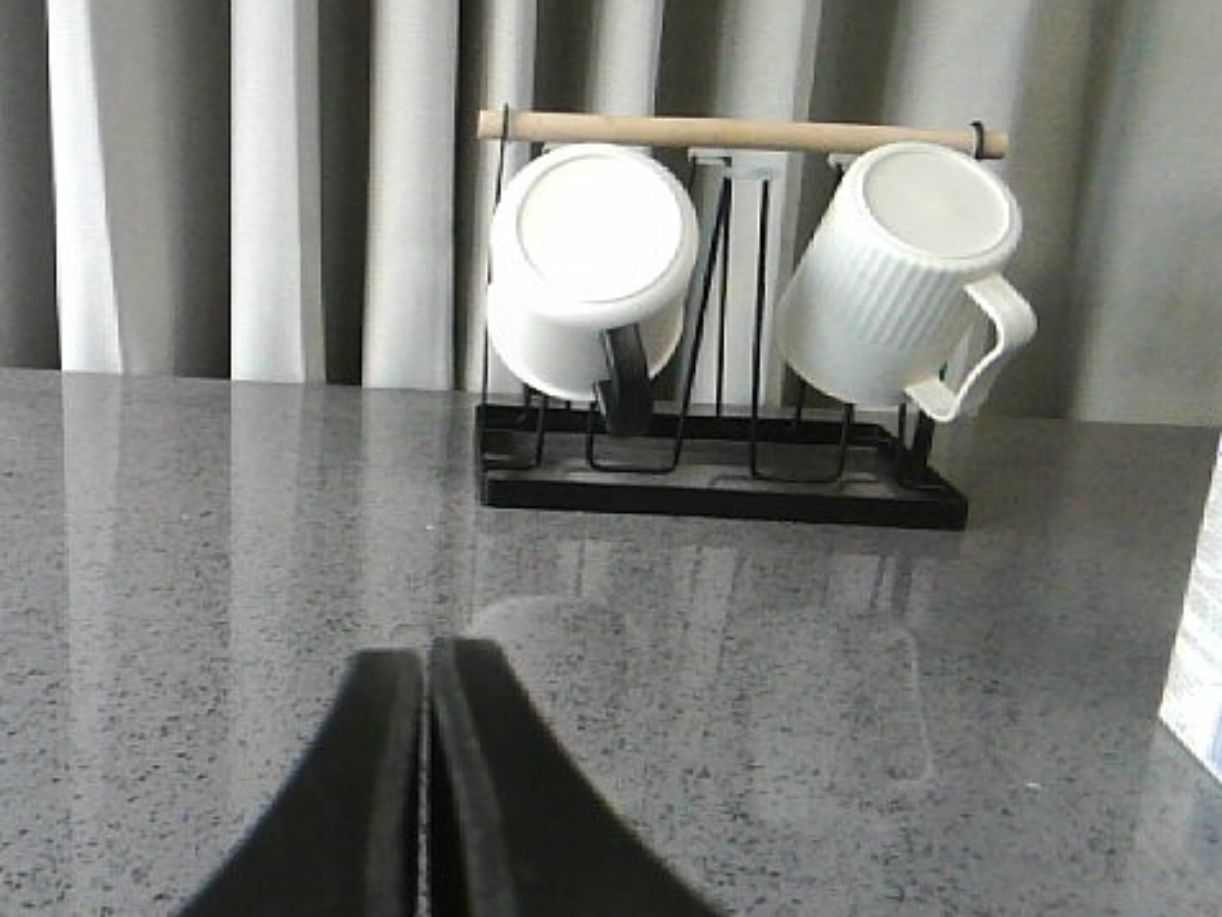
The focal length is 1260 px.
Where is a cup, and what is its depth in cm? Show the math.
Pixel: (917, 237)
Endpoints: (859, 405), (984, 168)
Size in the image = sqrt((984 - 859)**2 + (405 - 168)**2) = 268 px
True size ~ 11.4 cm
Distance = focal length * true size / size in the image = 1260 * 11.4 / 268 = 53.6 cm
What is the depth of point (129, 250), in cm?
75.8
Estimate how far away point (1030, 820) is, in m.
0.356
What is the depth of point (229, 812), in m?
0.342
